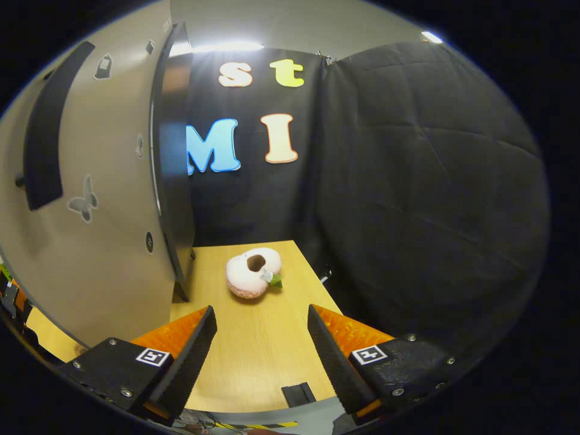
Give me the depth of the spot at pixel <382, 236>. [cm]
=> 68.5 centimeters
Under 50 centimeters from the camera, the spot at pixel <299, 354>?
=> yes
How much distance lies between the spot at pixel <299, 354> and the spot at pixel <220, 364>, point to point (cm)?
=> 17.8 centimeters
